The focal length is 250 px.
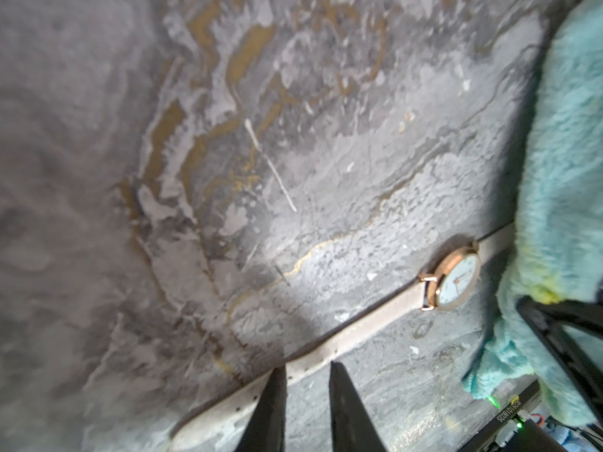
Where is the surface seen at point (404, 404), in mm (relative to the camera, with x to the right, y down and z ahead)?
(66, 107, 157)

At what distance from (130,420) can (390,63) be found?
4.63 inches

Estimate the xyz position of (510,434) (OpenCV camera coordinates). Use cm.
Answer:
(25.9, 24.2, 30.1)

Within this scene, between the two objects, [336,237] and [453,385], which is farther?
[453,385]

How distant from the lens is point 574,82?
8.7 centimetres

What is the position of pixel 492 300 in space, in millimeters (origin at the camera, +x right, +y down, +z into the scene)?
(121, 44, 156)

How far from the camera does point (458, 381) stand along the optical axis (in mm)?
187

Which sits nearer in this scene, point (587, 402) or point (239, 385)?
point (239, 385)

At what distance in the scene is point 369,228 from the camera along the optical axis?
8.6 centimetres

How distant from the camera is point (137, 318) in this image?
0.063m

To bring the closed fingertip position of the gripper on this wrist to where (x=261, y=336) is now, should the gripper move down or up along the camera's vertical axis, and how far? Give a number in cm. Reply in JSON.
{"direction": "up", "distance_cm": 1.8}

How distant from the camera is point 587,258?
3.90 inches

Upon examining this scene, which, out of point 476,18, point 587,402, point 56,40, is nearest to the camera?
point 56,40

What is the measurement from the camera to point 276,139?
2.42 inches

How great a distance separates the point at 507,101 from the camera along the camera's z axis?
0.303 ft

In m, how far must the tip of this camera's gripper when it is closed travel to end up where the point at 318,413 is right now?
0.037

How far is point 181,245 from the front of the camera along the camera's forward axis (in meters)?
0.061

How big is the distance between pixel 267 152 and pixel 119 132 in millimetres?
29

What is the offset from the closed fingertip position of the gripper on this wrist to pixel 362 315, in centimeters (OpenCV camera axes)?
(2.2, -1.7, 0.9)

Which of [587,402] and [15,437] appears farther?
[587,402]

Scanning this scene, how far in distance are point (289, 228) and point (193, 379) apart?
0.172 ft

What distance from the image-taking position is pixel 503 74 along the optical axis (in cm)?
8.6

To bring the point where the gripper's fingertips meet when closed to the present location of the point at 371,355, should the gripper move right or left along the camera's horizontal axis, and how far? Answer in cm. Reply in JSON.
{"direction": "right", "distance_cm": 3.1}

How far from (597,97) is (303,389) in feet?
0.484

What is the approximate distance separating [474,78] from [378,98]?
39 mm

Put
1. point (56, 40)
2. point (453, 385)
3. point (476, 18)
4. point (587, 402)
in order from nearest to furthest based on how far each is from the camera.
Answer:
1. point (56, 40)
2. point (476, 18)
3. point (587, 402)
4. point (453, 385)
